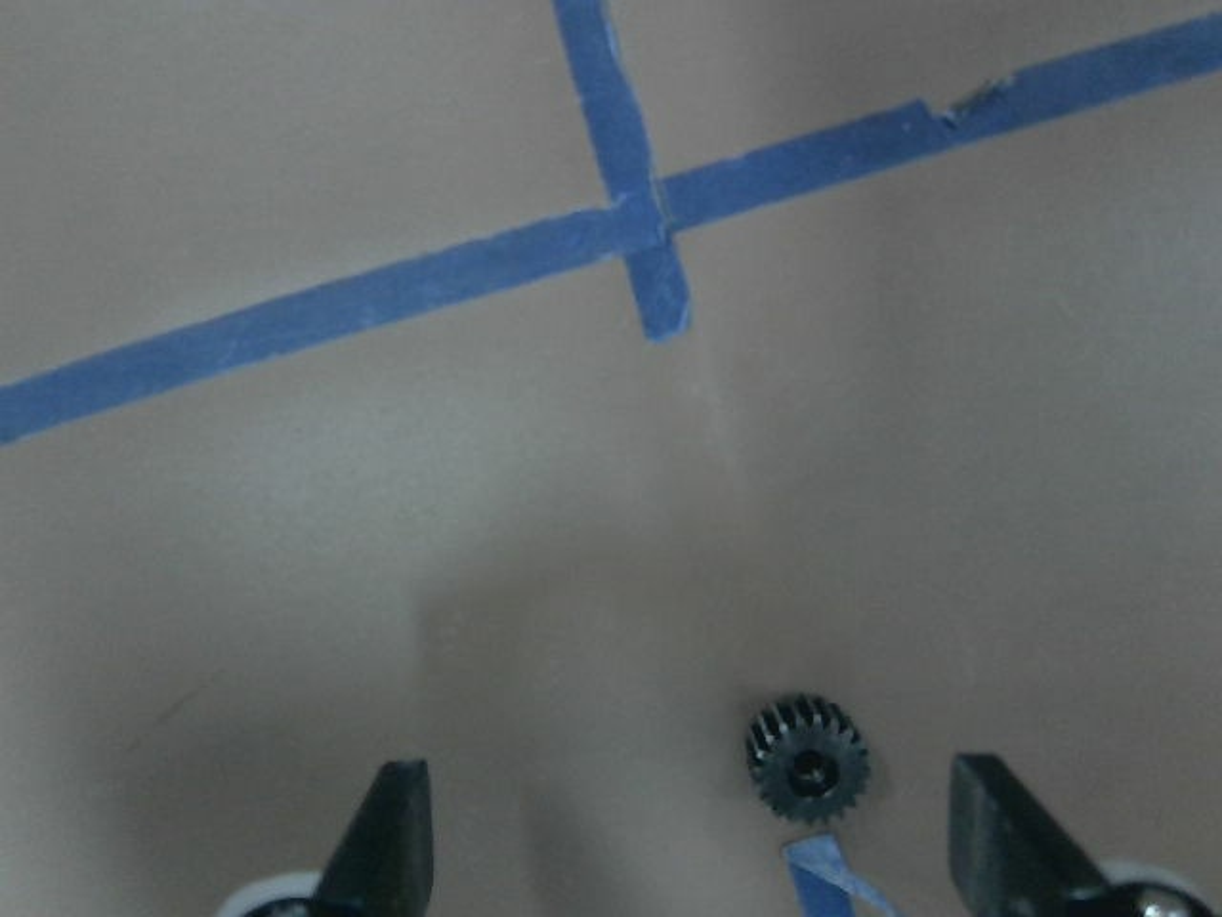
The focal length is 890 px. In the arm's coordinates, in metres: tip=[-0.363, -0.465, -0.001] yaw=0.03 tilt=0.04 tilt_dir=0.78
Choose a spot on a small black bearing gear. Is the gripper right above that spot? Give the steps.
Small black bearing gear: pixel (808, 759)
Spot straight below the gripper: (678, 752)
Error right in the picture ≈ 0.024 m
Error up in the picture ≈ 0.000 m
Picture right, in the arm's axes = (cos(yaw), sin(yaw)) = (cos(0.03), sin(0.03)) = (1.000, 0.030)
Picture up, in the arm's axes = (-sin(yaw), cos(yaw)) = (-0.030, 1.000)
Move = error right · picture right + error up · picture up = 0.024 · (1.000, 0.030) + 0.000 · (-0.030, 1.000) = (0.024, 0.001) m
New position = tip + move = (-0.363, -0.465) + (0.024, 0.001) = (-0.339, -0.464) m
Distance to move = √(0.024² + 0.001²) = 0.024 m
Lined up (within 0.02 m)? 0.024 ≥ 0.02, so no
